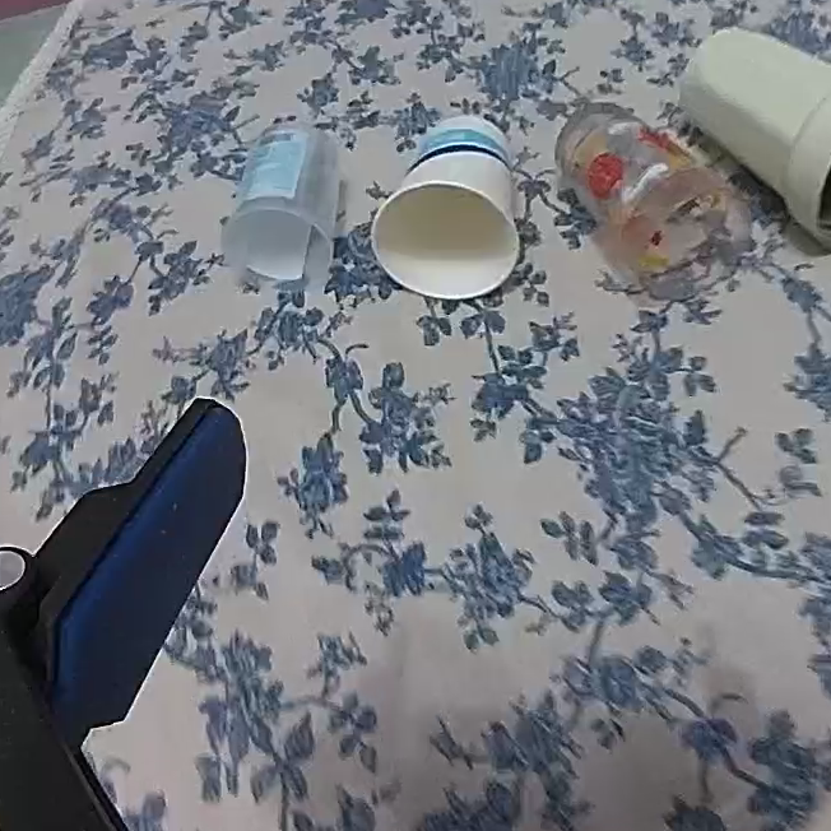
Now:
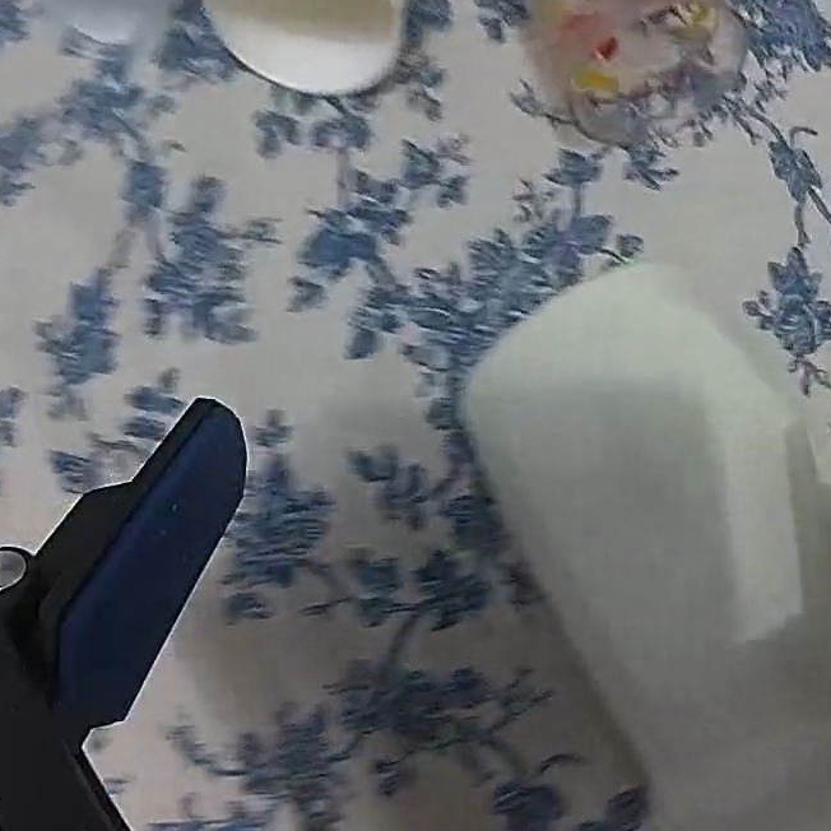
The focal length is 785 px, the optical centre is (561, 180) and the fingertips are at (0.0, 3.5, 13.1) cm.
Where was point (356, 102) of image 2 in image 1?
[487, 301]
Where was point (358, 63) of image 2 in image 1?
[488, 273]
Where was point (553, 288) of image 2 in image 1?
[653, 398]
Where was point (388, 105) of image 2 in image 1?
[510, 300]
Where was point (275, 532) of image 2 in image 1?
[493, 582]
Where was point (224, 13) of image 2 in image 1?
[383, 249]
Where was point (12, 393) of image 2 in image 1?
[267, 525]
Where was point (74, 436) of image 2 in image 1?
[327, 547]
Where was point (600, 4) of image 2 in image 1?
[644, 209]
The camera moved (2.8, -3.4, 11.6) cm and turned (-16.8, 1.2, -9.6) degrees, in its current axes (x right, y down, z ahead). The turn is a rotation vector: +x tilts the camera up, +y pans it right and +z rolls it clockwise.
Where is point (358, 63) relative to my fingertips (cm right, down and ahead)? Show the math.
In image 1: (488, 273)
Lens distortion: small
With the camera's turn undone = (488, 273) rotated by (16.8, -1.2, 9.6) degrees = (475, 27)
Disparity in x = 475 - 358 = 117 px
Pixels from centre = 475 - 561 = -86 px
Depth = (focal length × move right - pixels from centre × move ahead) / disparity = (785 × 2.8 - (-86) × 11.6) / 117 = (2198 - (-997.6)) / 117 = 3195.6 / 117 = 27.3 cm
Right of the camera ≈ -7.3 cm
Down from the camera ≈ -4.2 cm
Offset = (right, down, depth) - fingertips = (-7.3, -4.2, 27.3) - (0.0, 3.5, 13.1) = (-7.3, -7.7, 14.2) cm
Between the fingers? no
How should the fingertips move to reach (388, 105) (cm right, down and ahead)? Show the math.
In image 1: (510, 300)
Lens distortion: small
With the camera's turn undone = (510, 300) rotated by (16.8, -1.2, 9.6) degrees = (493, 58)
Disparity in x = 493 - 388 = 105 px
Pixels from centre = 493 - 561 = -68 px
Depth = (focal length × move right - pixels from centre × move ahead) / disparity = (785 × 2.8 - (-68) × 11.6) / 105 = (2198 - (-788.8)) / 105 = 2986.8 / 105 = 28.4 cm
Right of the camera = (x - centre x) × depth / focal length = (388 - 561) × 28.4 / 785 = -6.3 cm
Down from the camera = (y - centre y) × depth / focal length = (105 - 180) × 28.4 / 785 = -2.7 cm
Offset = (right, down, depth) - fingertips = (-6.3, -2.7, 28.4) - (0.0, 3.5, 13.1) = (-6.3, -6.2, 15.3) cm
Between the fingers? no
